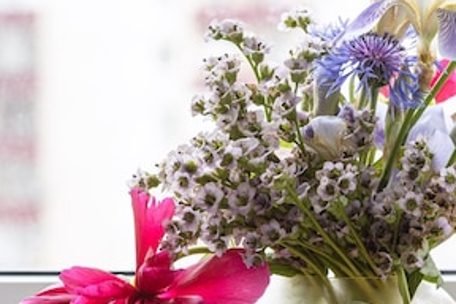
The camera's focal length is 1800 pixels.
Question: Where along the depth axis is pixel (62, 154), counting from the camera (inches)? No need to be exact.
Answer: Around 51 in.

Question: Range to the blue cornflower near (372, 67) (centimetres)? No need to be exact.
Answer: I'd estimate 98 cm.

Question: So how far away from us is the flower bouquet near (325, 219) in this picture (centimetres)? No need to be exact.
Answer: Maybe 100 cm.

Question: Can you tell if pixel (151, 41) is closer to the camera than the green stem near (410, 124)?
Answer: No.

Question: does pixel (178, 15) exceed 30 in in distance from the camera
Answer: Yes.

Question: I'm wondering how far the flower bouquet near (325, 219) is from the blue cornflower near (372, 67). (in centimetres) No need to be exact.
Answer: Best guess: 9 cm.

